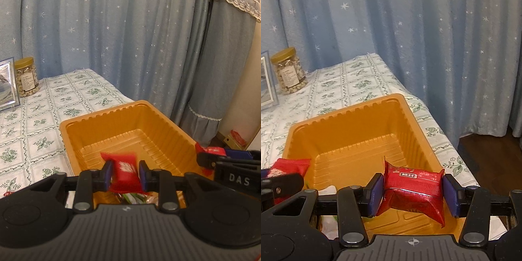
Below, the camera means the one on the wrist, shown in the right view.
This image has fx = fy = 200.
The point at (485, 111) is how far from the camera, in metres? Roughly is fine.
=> 1.21 m.
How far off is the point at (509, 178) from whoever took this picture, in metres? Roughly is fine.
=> 1.05 m.
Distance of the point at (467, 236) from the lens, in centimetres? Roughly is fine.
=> 6 cm.
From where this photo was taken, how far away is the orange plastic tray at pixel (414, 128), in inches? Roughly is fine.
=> 11 in.
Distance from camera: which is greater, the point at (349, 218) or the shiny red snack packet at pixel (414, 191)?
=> The shiny red snack packet at pixel (414, 191).
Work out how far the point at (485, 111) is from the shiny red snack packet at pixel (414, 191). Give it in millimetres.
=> 1238 mm.
